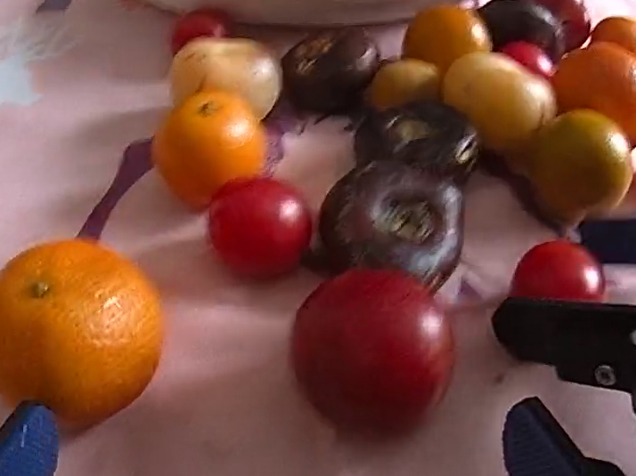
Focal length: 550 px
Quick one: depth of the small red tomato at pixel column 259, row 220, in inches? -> 5.8 in
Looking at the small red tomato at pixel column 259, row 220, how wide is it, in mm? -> 28 mm
